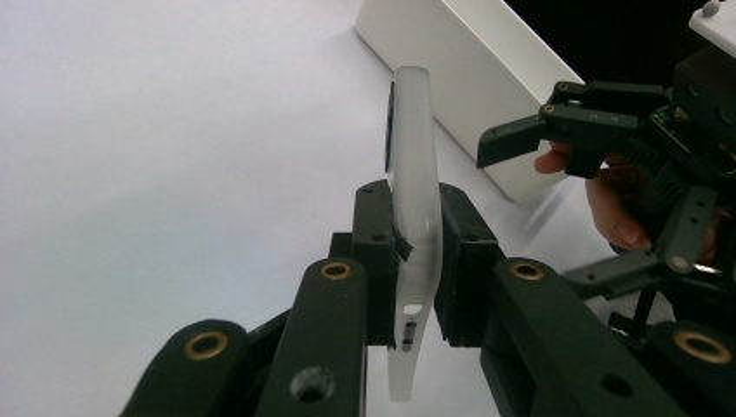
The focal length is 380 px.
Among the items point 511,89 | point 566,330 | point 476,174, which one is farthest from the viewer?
point 476,174

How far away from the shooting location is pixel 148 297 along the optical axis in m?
0.21

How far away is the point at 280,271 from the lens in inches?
9.85

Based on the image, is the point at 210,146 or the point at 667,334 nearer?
the point at 667,334

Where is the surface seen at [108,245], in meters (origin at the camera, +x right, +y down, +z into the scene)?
(-0.149, 0.021, 0.215)

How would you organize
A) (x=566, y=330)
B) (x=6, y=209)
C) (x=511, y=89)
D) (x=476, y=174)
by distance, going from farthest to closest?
(x=476, y=174) > (x=511, y=89) > (x=6, y=209) > (x=566, y=330)

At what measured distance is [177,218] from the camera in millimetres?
239

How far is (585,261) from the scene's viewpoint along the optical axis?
15.30 inches

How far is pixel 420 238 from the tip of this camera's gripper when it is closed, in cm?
3.5

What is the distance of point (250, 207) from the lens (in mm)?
263

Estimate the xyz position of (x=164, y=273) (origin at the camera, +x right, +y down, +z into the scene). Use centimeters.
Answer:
(-12.0, 3.8, 22.0)

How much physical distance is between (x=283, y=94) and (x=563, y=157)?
225mm

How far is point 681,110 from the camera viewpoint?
0.19 meters

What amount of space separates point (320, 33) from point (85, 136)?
0.770 ft

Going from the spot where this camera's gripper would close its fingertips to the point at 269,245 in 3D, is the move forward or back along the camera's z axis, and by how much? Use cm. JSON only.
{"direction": "forward", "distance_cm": 14.4}

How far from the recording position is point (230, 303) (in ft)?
0.75

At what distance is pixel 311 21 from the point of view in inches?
15.18

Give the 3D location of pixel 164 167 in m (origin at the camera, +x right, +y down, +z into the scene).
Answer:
(-0.136, -0.027, 0.250)

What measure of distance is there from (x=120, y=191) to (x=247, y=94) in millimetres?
125

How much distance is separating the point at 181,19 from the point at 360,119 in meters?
0.17

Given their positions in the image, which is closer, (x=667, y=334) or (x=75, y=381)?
(x=667, y=334)

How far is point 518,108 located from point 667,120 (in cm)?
14.1

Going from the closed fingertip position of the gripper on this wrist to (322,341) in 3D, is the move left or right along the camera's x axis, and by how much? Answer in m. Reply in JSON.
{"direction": "left", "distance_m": 0.016}

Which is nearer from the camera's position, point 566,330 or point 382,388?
point 566,330

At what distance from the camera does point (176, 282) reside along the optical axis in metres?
0.22

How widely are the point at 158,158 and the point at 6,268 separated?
0.10 metres

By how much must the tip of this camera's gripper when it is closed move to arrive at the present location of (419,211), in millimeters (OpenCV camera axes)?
(1, -1, -32)
